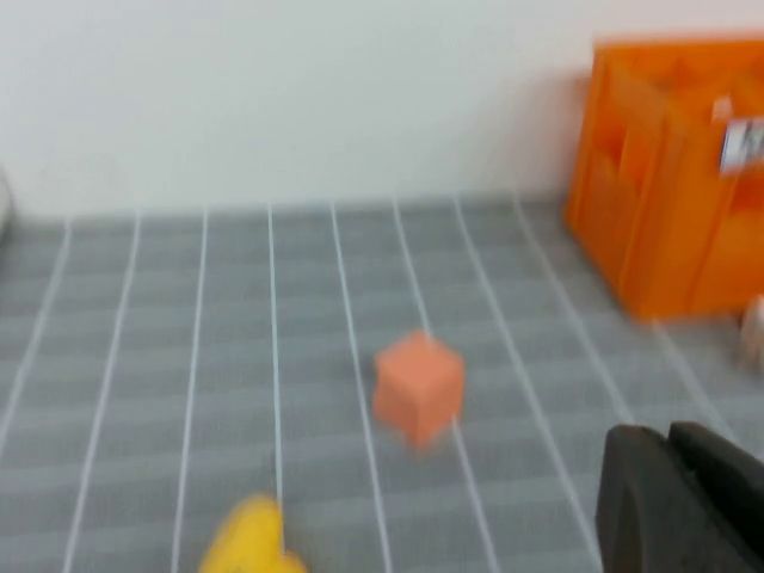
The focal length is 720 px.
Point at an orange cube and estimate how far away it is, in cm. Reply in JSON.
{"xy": [418, 384], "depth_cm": 37.9}
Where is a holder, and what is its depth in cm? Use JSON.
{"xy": [670, 178], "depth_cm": 42.2}
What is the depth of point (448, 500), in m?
0.368
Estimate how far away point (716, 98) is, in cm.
46.4
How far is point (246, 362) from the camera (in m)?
0.447
